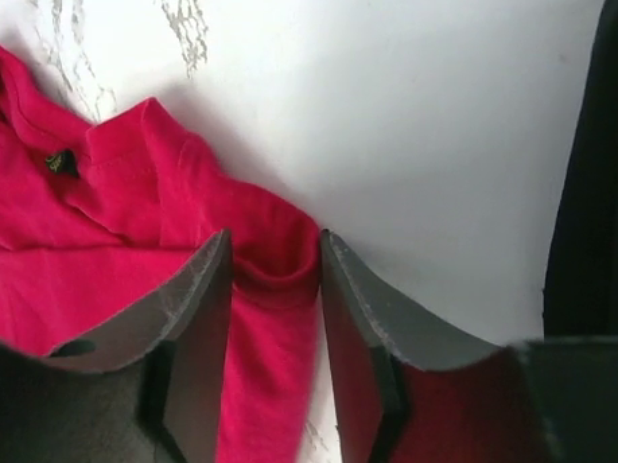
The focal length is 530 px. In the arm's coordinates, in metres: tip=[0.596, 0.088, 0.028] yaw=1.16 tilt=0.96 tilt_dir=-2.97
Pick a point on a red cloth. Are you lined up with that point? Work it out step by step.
Red cloth: pixel (62, 249)
Spot straight below the gripper: (289, 242)
Offset right in the picture ≈ -0.112 m
Offset up in the picture ≈ -0.017 m
Picture right, in the arm's axes = (cos(yaw), sin(yaw)) = (cos(1.16), sin(1.16)) = (0.399, 0.917)
Picture up, in the arm's axes = (-sin(yaw), cos(yaw)) = (-0.917, 0.399)
Move = offset right × picture right + offset up × picture up = -0.112 × (0.399, 0.917) + (-0.017) × (-0.917, 0.399) = (-0.029, -0.109) m
Goal = tip + move = (0.596, 0.088) + (-0.029, -0.109) = (0.567, -0.021) m
Distance to move = √((-0.029)² + (-0.109)²) = 0.113 m
Lined up (within 0.02 m)? 0.113 ≥ 0.02, so no
